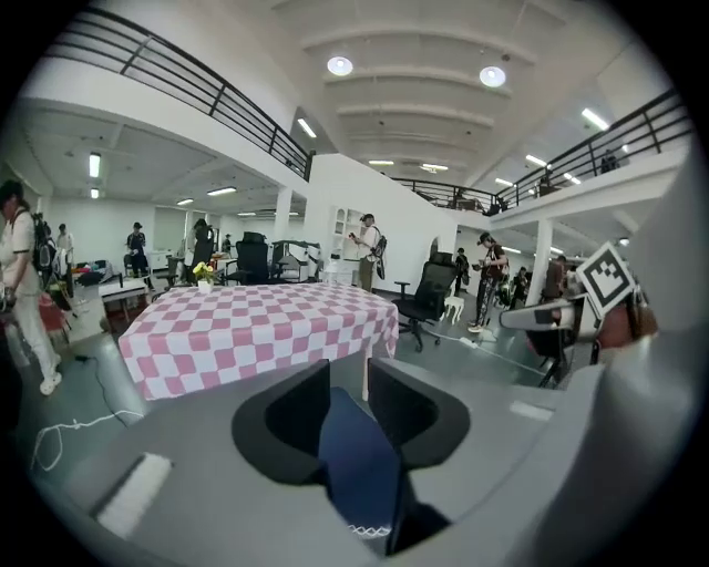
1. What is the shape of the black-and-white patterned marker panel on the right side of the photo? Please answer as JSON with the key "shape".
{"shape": "square"}
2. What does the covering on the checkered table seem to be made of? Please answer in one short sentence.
The covering seems to be made of fabric.
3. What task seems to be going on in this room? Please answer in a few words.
People operating or testing handheld equipment
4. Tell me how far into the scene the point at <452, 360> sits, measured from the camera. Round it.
1.5 m.
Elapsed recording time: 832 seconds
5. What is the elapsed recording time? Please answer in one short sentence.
The elapsed recording time is 832 seconds.
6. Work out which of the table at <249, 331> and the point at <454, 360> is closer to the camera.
The table at <249, 331>.
